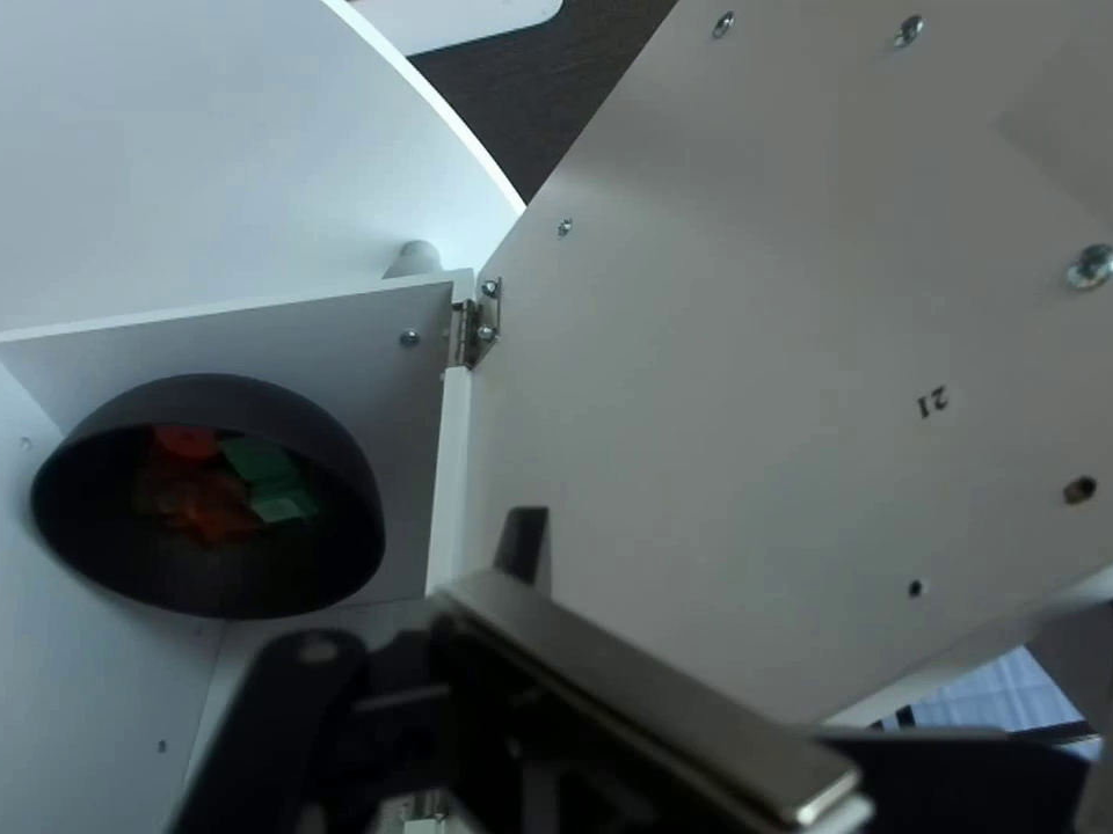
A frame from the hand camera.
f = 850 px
The range from the camera to the dark bowl is 19.6 inches.
The breadth of the dark bowl is about 6.6 inches.
